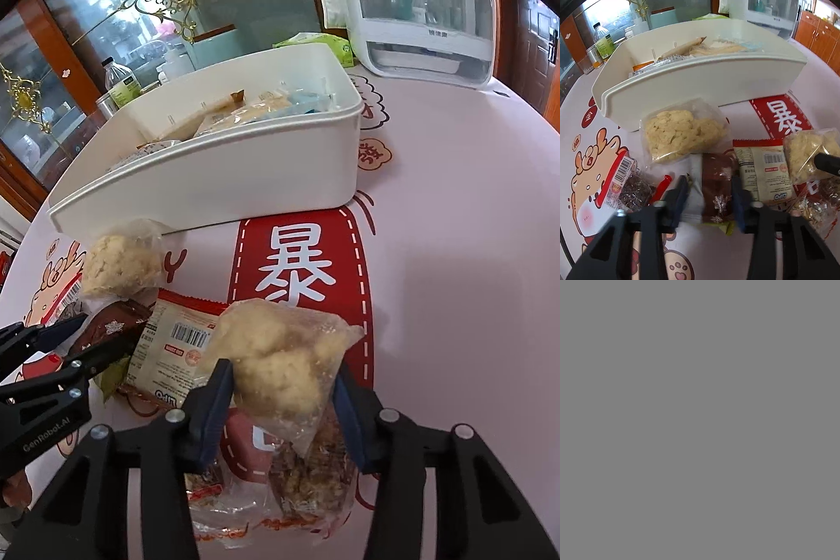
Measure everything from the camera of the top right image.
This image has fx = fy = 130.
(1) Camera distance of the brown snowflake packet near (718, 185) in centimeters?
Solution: 11 cm
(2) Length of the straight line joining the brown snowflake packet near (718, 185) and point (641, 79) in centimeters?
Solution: 12 cm
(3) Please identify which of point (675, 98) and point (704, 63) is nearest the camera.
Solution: point (704, 63)
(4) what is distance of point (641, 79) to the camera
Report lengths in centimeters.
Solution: 11 cm
